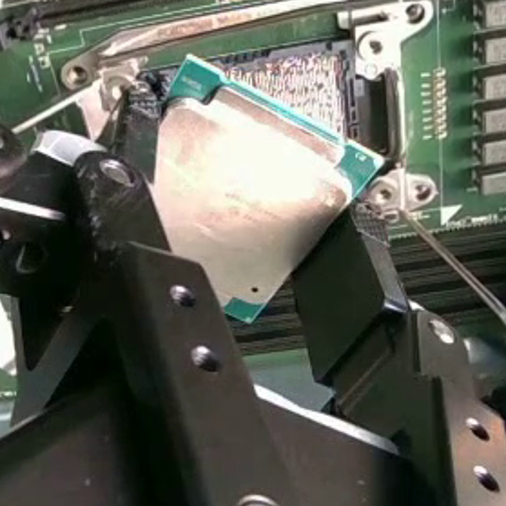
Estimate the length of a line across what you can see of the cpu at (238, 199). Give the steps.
Real span ≈ 3.8 cm
Edge pixels: (155, 154), (316, 241)
Apparent span = √((316 − 155)² + (241 − 154)²) = 183 px
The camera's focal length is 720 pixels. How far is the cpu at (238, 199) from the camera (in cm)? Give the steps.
Distance = focal length × real span / apparent span = 720 × 3.8 / 183 = 15.0 cm
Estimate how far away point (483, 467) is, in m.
0.087
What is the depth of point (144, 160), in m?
0.134
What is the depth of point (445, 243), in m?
0.231
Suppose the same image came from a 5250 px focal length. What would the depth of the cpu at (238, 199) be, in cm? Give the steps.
Distance = focal length × real span / apparent span = 5250 × 3.8 / 183 = 109.0 cm
